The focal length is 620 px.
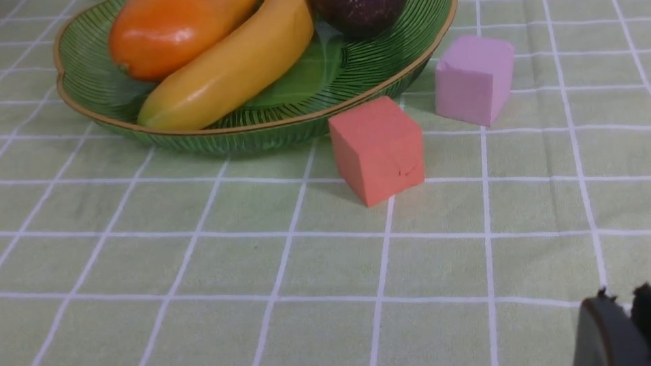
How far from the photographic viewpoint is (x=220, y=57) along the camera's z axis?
1.195 feet

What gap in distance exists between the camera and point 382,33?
1.383ft

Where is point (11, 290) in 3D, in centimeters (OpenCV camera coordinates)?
(-14.8, 5.1, 30.7)

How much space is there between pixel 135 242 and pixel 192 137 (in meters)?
0.060

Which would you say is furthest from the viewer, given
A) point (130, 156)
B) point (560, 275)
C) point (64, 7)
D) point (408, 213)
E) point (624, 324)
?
point (64, 7)

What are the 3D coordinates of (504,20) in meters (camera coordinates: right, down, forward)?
(0.126, -0.115, 0.427)

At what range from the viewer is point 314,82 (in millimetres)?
401

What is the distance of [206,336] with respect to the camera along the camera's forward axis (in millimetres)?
268

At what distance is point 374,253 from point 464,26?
0.708 ft

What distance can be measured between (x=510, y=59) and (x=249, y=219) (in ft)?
0.550

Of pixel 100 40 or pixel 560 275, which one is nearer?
pixel 560 275

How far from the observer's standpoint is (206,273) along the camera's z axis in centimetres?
29.6

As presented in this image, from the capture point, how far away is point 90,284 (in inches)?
11.89

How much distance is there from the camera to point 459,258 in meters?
0.276

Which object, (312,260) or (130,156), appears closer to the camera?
(312,260)

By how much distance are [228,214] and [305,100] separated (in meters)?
0.101

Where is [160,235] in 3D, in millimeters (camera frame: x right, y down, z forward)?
(-82, 27, 319)

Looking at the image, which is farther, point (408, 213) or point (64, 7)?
point (64, 7)

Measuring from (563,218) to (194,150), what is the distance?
0.196 m

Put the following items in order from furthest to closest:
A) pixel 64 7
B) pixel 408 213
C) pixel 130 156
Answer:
1. pixel 64 7
2. pixel 130 156
3. pixel 408 213

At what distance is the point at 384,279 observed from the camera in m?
0.274

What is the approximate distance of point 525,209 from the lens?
29.2cm

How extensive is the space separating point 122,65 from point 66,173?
73 millimetres
